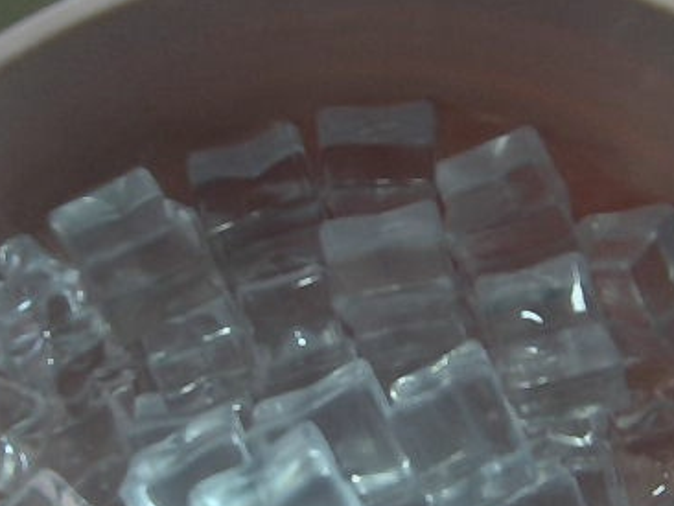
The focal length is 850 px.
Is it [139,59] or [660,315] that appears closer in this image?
[139,59]

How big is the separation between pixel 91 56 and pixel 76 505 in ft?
0.28

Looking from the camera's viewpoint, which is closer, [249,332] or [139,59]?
[139,59]

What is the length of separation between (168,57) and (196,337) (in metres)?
0.05

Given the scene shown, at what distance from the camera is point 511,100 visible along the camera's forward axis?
5.96 inches

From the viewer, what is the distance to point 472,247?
159mm

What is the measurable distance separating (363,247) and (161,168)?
0.134 feet

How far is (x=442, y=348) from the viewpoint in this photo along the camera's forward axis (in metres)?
0.16

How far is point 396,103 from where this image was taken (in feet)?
0.52

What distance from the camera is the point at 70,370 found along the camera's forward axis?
15.7cm

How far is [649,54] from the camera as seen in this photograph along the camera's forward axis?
12.3cm

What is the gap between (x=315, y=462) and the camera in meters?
0.15

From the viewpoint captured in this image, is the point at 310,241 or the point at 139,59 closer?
the point at 139,59

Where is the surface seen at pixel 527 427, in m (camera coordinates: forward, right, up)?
(0.157, 0.035, -0.032)

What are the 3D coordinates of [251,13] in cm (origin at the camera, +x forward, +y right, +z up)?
(12.5, -1.2, 3.5)

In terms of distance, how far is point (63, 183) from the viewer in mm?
149

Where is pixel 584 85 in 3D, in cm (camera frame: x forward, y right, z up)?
(13.8, 4.0, 2.7)

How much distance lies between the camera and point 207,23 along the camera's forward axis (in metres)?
0.12

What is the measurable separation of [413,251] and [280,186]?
0.03 m

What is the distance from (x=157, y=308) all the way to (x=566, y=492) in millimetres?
83

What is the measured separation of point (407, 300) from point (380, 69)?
0.04 meters
